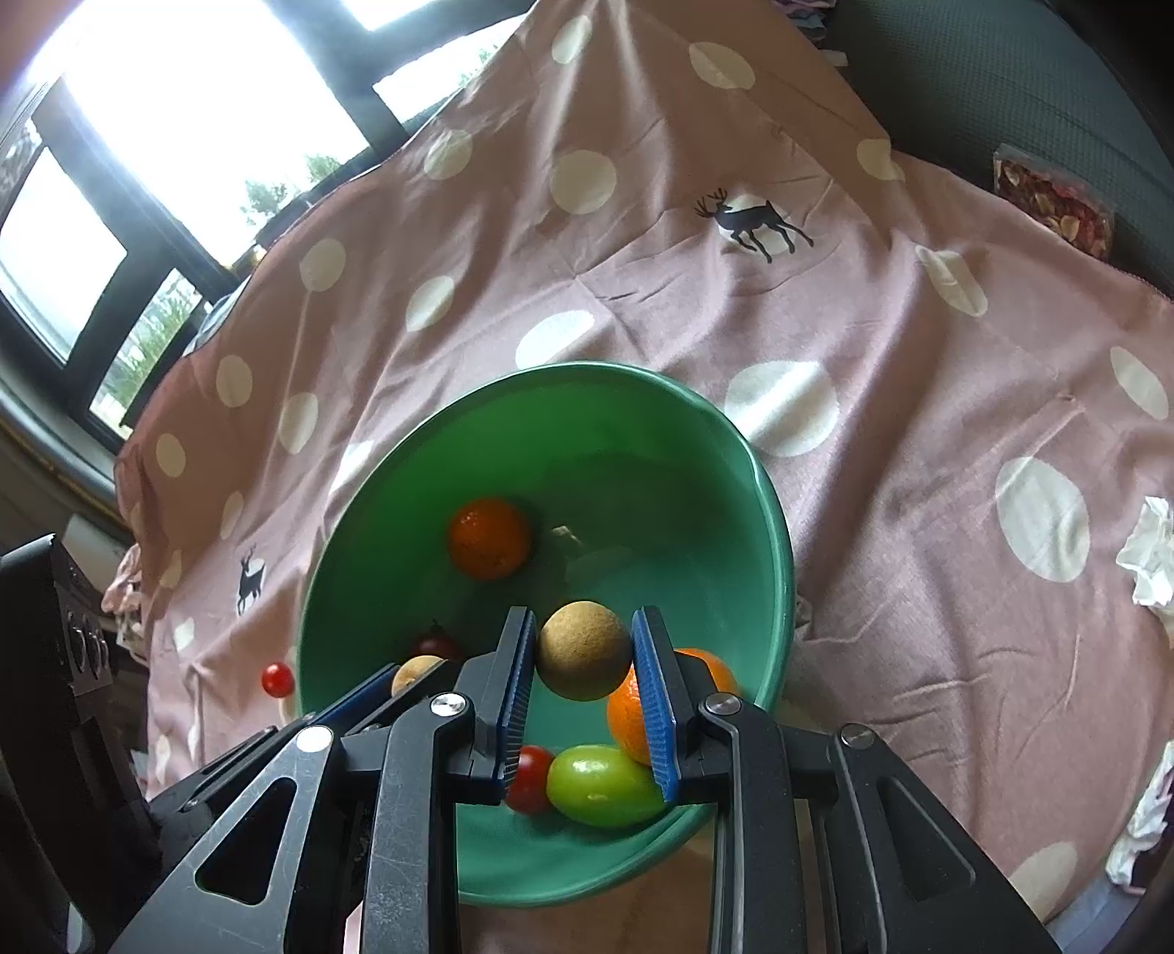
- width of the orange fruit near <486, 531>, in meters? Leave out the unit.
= 0.042
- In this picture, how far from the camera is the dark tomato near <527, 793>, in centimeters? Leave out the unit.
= 15.4
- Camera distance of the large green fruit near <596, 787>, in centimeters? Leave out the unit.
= 14.0
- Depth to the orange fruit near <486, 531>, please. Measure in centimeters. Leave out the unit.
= 21.5
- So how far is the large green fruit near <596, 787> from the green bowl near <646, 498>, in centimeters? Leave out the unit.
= 12.9
